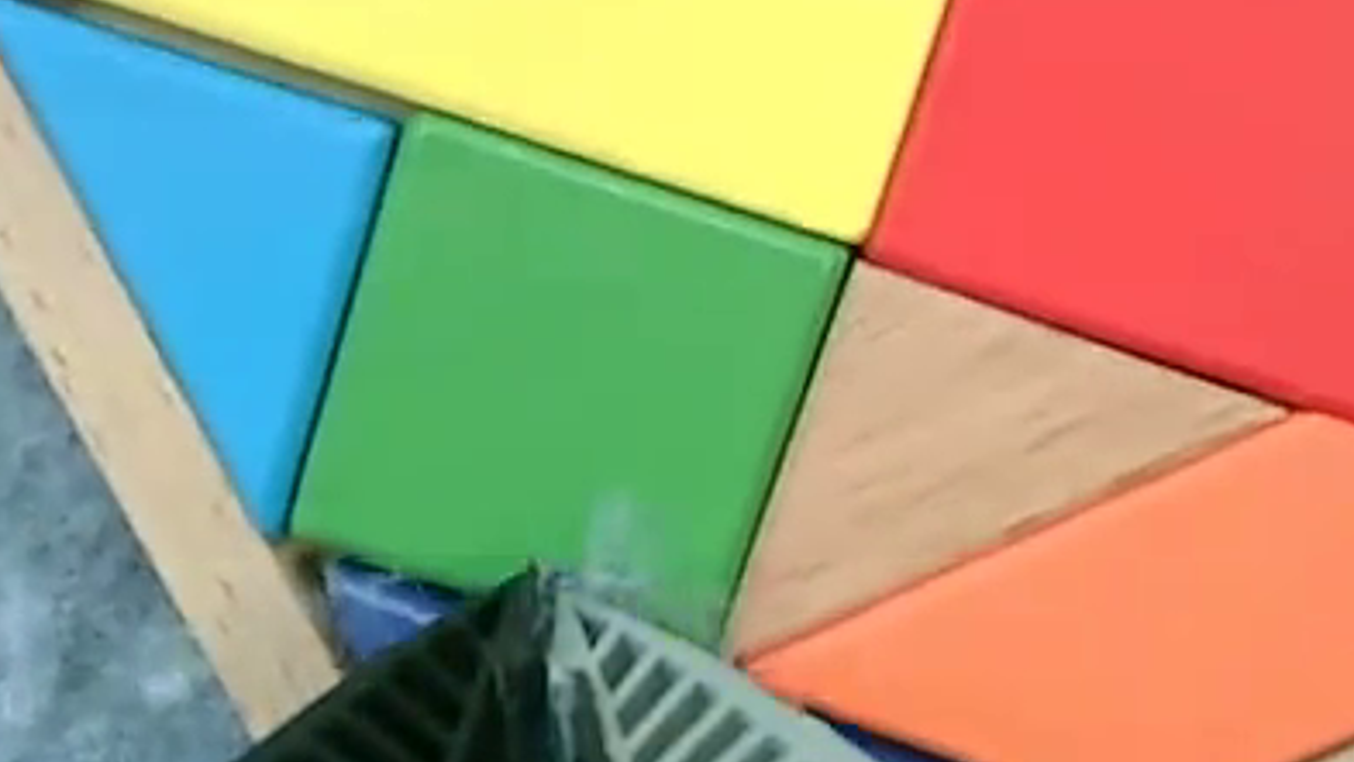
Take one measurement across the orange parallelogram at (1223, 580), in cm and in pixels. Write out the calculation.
Physical size: about 2.5 cm
Endpoints: (1177, 471), (1300, 759)
Size in pixels = sqrt((1300 - 1177)^2 + (759 - 471)^2) = 313 px
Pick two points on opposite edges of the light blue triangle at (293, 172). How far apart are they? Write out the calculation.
Physical size: about 2.5 cm
Endpoints: (118, 270), (389, 120)
Size in pixels = sqrt((389 - 118)^2 + (270 - 120)^2) = 310 px
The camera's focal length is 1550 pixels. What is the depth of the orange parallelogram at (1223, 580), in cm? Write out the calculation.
Depth = focal length * physical size / size in pixels = 1550 * 2.5 / 313 = 12.4 cm
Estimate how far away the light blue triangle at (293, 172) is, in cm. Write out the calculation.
Depth = focal length * physical size / size in pixels = 1550 * 2.5 / 310 = 12.5 cm
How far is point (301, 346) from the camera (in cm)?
12.3
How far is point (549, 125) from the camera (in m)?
0.119
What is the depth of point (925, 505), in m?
0.120
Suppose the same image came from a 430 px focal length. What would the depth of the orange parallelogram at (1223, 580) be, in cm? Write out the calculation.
Depth = focal length * physical size / size in pixels = 430 * 2.5 / 313 = 3.4 cm
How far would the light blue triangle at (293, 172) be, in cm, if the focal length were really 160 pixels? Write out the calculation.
Depth = focal length * physical size / size in pixels = 160 * 2.5 / 310 = 1.3 cm
